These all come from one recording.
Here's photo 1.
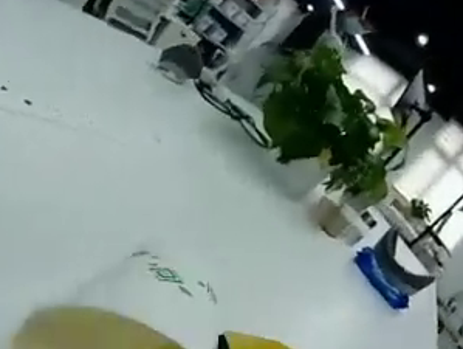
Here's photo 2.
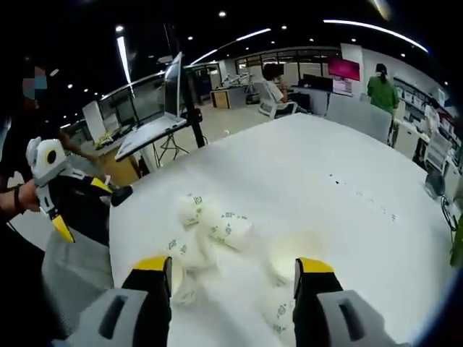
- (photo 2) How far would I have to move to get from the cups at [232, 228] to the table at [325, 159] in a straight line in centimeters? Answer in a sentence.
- The direct distance between the cups at [232, 228] and the table at [325, 159] works out to 41.0 cm.
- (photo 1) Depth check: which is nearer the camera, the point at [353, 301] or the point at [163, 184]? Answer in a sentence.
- Checking the point at [353, 301] against the point at [163, 184], the one with less depth is the point at [163, 184].
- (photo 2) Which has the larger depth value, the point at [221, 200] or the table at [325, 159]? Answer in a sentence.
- For the point at [221, 200] versus the table at [325, 159], the deeper object is the table at [325, 159].
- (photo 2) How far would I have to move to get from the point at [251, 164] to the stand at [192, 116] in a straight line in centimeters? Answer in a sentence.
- Going straight from the point at [251, 164] to the stand at [192, 116] covers 33.5 cm.
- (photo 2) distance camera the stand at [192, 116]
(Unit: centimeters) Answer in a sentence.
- The image puts the stand at [192, 116] at a depth of 57.7 cm.
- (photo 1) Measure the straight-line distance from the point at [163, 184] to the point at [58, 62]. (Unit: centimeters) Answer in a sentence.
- The point at [163, 184] and the point at [58, 62] sit about 26.6 cm from each other.
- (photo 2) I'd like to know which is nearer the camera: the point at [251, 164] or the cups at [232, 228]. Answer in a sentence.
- Between the cups at [232, 228] and the point at [251, 164], the nearer to the camera turns out to be the cups at [232, 228].
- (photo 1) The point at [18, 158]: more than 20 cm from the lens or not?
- yes
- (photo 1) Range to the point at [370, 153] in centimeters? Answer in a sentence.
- The point at [370, 153] has a depth from the camera of 67.2 cm.
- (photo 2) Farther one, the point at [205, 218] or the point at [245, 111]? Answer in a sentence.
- Of the point at [205, 218] and the point at [245, 111], the one farther from the camera is the point at [245, 111].
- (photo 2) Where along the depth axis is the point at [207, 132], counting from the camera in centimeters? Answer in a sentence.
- Along the camera's viewing axis, the point at [207, 132] is 289.8 cm out.
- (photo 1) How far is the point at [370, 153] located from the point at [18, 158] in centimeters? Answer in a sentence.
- The Euclidean distance from the point at [370, 153] to the point at [18, 158] measures 65.3 cm.
